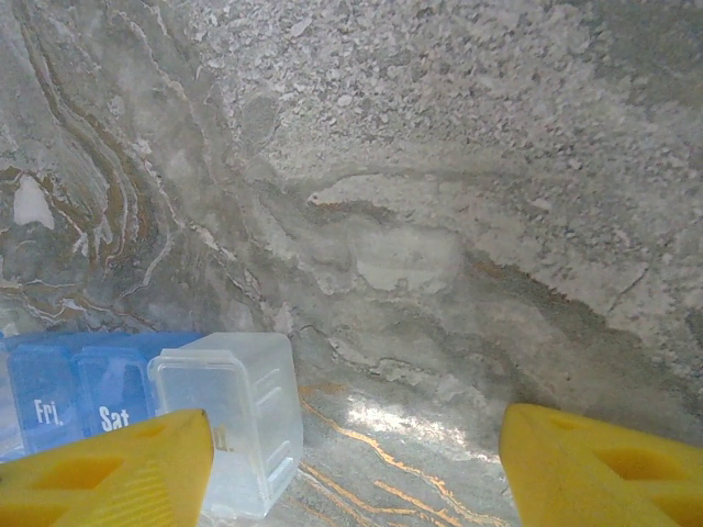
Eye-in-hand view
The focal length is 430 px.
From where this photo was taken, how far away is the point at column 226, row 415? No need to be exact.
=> 10 cm
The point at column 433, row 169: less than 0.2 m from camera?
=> Yes
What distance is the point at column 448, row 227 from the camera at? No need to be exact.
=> 9 cm
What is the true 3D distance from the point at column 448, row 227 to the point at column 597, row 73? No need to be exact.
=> 4 cm
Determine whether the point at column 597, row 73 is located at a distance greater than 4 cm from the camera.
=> Yes
